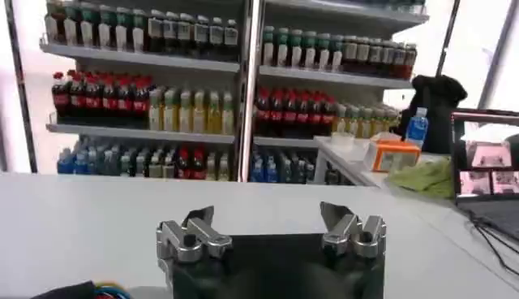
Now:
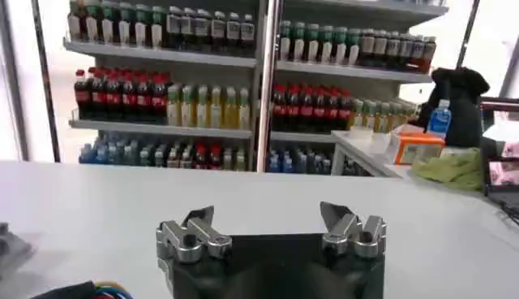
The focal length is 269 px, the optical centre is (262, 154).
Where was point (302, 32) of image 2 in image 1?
[286, 38]
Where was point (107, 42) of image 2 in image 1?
[86, 45]
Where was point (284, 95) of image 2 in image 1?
[268, 100]
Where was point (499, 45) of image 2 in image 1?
[480, 53]
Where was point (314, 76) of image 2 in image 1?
[297, 82]
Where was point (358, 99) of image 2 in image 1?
[342, 104]
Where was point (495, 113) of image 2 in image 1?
[466, 123]
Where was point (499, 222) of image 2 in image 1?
[466, 232]
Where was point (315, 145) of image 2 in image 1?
[299, 149]
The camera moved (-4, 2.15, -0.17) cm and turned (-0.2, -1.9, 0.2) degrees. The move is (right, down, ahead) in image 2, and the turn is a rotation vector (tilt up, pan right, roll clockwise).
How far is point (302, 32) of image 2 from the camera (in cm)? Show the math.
In image 1: (286, 38)
Lens distortion: small
Without the rotation = (286, 38) rotated by (0.2, 1.9, -0.2) degrees = (295, 36)
Shift in x = 295 − 302 = -7 px, too small to triangulate
Depth ≈ 133.5 cm
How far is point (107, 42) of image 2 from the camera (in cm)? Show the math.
In image 1: (86, 45)
Lens distortion: small
Without the rotation = (86, 45) rotated by (0.2, 1.9, -0.2) degrees = (98, 47)
Shift in x = 98 − 107 = -9 px, too small to triangulate
Depth ≈ 125.4 cm
